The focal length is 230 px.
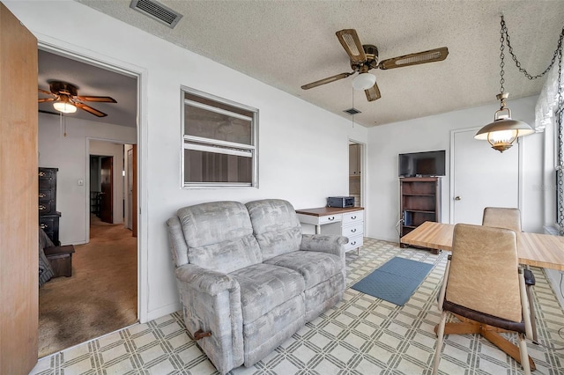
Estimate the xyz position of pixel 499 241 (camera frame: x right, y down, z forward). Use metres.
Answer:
(1.19, 0.30, 1.27)

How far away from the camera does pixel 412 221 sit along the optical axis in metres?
4.57

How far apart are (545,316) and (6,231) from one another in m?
4.08

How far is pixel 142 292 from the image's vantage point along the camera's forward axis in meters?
2.03

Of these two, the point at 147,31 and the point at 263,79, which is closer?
the point at 147,31

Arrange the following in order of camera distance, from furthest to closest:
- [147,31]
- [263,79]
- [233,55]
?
[263,79]
[233,55]
[147,31]

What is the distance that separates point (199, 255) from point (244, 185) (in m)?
1.19

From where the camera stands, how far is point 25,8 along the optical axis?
5.09ft

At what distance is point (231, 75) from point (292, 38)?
90cm

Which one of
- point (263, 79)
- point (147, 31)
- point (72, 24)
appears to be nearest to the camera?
point (72, 24)

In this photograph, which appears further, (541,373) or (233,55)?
(233,55)

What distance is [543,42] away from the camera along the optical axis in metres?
2.12

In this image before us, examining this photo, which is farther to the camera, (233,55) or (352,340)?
(233,55)

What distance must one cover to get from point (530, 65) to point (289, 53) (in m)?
2.66

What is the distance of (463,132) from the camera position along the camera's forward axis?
4094 mm

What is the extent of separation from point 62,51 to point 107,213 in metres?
6.80

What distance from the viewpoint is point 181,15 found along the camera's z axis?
186 cm

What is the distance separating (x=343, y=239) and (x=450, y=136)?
336 centimetres

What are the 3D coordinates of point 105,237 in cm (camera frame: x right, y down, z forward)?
(-397, 112, 518)

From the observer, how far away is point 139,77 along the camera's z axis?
81.2 inches

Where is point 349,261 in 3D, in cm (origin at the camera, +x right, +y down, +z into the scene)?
(106, 115, 362)

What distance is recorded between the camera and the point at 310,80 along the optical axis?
301 centimetres

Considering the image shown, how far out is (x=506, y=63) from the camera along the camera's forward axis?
2.53m
